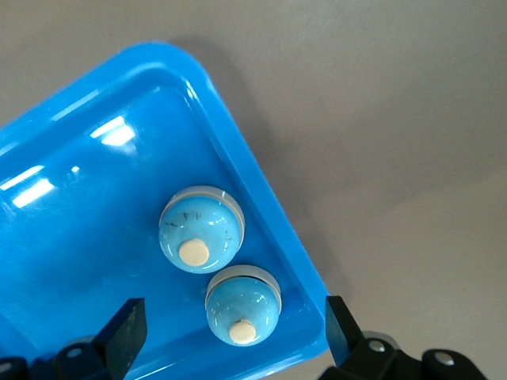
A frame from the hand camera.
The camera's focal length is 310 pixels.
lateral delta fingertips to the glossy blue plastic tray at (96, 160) Should be 10.6 cm left.
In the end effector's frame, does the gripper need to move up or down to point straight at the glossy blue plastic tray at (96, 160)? Move the gripper up.
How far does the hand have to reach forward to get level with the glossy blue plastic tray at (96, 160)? Roughly 7.1 cm ahead of the tips.
